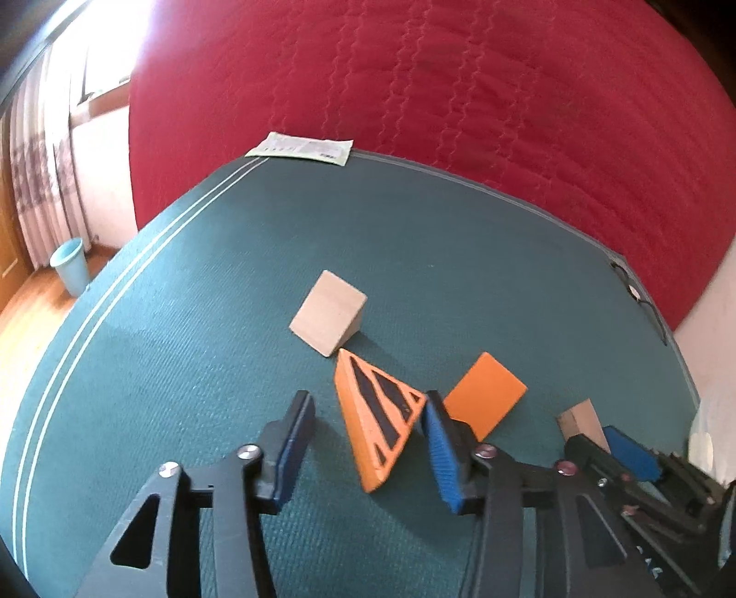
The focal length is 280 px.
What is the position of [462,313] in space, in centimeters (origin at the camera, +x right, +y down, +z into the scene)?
(6.7, -0.6, 19.6)

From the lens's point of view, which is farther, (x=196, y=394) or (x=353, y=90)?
(x=353, y=90)

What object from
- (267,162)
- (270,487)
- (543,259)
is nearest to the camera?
(270,487)

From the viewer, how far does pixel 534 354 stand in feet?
0.60

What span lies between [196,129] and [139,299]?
50.3 centimetres

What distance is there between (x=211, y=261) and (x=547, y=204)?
547mm

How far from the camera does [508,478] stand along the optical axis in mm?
64

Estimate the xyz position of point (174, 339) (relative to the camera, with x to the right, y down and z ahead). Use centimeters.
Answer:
(-11.4, 1.0, 13.9)

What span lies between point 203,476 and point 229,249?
177mm

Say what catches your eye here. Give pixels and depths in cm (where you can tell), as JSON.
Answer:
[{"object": "plain wooden wedge", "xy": [329, 320], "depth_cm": 15.1}, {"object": "paper slip", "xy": [301, 148], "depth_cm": 35.7}, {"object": "red quilt", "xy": [460, 92], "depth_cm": 33.1}, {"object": "green mat", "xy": [207, 285], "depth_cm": 17.0}, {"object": "blue bin", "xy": [70, 267]}]

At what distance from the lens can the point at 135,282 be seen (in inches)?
6.24

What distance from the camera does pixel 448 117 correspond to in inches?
14.42

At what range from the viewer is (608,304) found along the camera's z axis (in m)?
0.27

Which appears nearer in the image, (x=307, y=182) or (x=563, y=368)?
(x=563, y=368)

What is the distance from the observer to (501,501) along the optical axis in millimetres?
56

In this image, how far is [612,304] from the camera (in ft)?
0.90

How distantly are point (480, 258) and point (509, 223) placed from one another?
13.6 centimetres

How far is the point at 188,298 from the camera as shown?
160mm
